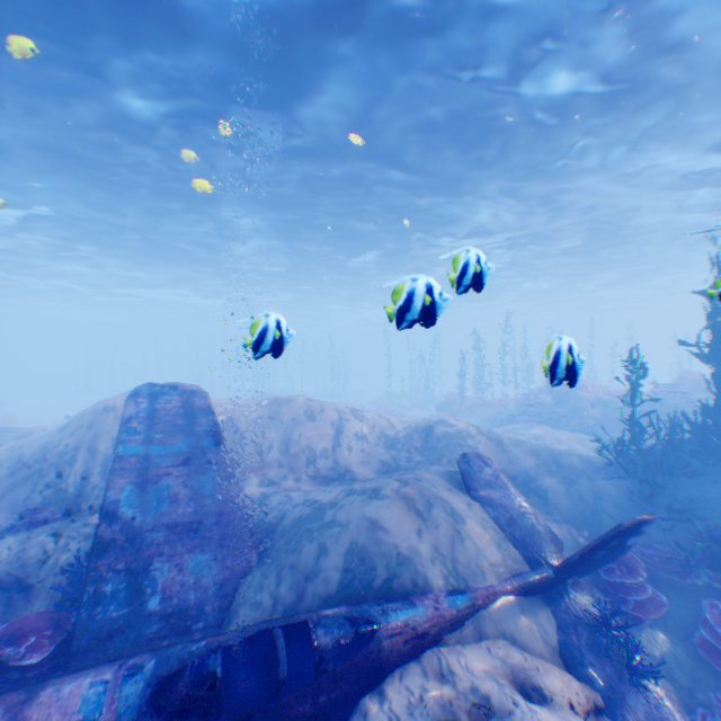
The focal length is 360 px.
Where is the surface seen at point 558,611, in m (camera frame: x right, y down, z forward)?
(3.06, 3.88, 5.57)

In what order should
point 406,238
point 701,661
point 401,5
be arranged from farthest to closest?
point 406,238 → point 401,5 → point 701,661

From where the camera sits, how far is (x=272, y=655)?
4.50m

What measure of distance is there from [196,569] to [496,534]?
5204mm

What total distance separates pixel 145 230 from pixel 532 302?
1864 inches

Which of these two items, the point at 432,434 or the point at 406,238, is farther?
the point at 406,238

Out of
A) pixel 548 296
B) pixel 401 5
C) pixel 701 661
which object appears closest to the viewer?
pixel 701 661

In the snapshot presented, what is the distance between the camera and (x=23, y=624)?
5199 millimetres

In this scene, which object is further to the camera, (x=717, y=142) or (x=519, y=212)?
(x=519, y=212)

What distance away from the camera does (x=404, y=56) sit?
32.0 ft

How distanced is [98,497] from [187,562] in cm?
477

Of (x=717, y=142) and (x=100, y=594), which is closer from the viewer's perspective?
(x=100, y=594)

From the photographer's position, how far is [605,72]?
10305 millimetres

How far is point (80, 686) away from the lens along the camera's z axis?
3.93 meters

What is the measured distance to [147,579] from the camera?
19.0 feet

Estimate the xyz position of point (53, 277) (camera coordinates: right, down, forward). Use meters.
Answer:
(-30.50, -8.23, 35.81)

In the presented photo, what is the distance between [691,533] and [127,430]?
12.2m

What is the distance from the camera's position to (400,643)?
4.71 meters

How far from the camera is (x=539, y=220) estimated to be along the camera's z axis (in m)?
21.1

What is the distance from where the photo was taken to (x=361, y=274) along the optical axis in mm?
34406

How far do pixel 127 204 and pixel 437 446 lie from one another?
19976 mm

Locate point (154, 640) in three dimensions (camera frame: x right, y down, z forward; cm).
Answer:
(-299, 408, 525)

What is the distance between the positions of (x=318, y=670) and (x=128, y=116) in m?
16.0
